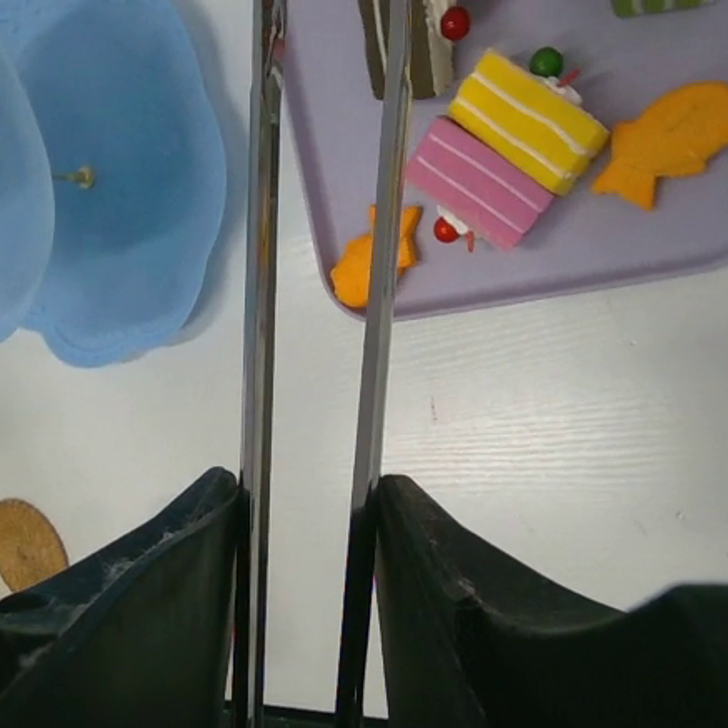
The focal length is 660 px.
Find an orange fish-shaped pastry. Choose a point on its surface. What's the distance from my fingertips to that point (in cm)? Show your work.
Where the fingertips would meet: pixel (307, 476), depth ~ 14.9 cm
Orange fish-shaped pastry: pixel (695, 120), depth ~ 26.5 cm
Forward = object depth - fingertip depth = 26.5 - 14.9 = 11.6 cm
Right of the fingertips ~ 15.7 cm
Down from the fingertips ~ -13.1 cm
Straight-line distance = sqrt(forward**2 + right**2 + down**2) = sqrt(11.6**2 + 15.7**2 + (-13.1)**2) = 23.5 cm
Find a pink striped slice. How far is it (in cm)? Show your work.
Position in the image: (453, 167)
Edges: (420, 145), (530, 226)
Size in pixels = sqrt((530 - 420)**2 + (226 - 145)**2) = 137 px
Actual size ~ 6.3 cm
Distance from the camera = focal length * actual size / size in pixels = 660 * 6.3 / 137 = 30.4 cm
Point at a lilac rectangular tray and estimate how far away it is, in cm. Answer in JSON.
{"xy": [592, 242], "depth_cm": 31.0}
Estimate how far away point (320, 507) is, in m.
0.429
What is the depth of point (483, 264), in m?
0.337
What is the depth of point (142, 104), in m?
0.410
